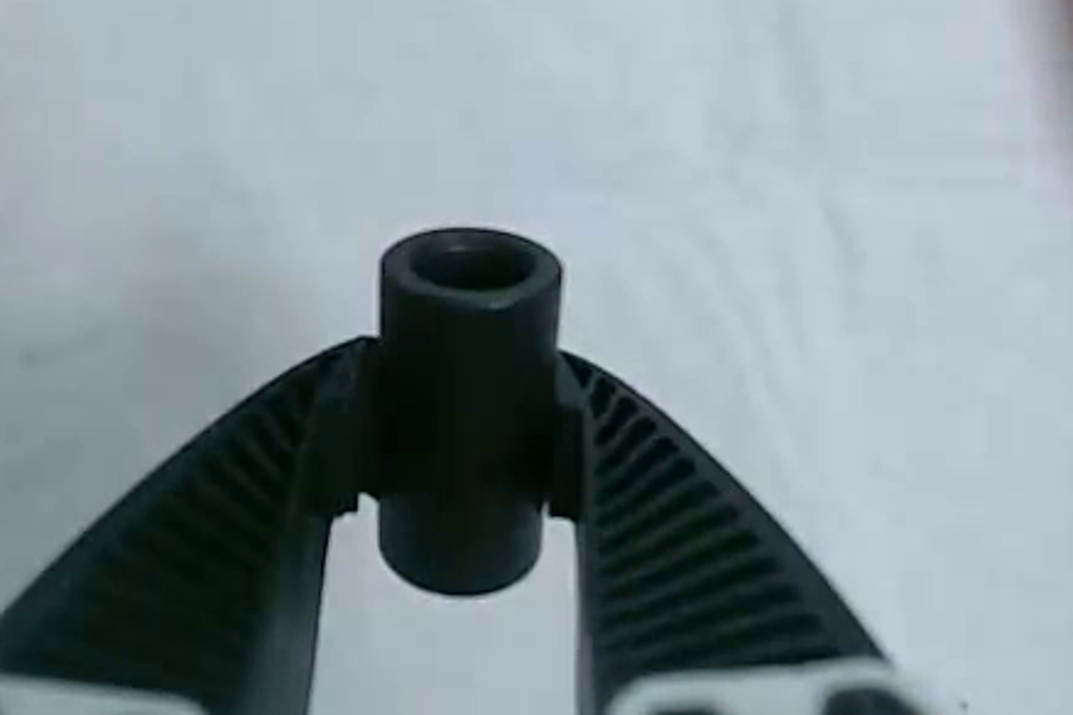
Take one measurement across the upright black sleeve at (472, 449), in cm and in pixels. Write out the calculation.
Actual size ≈ 4.4 cm
Endpoints: (472, 228), (472, 596)
Apparent size = 596 - 228 = 368 px
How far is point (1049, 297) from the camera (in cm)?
20.0
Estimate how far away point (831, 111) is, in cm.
21.1
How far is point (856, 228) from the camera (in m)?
0.204
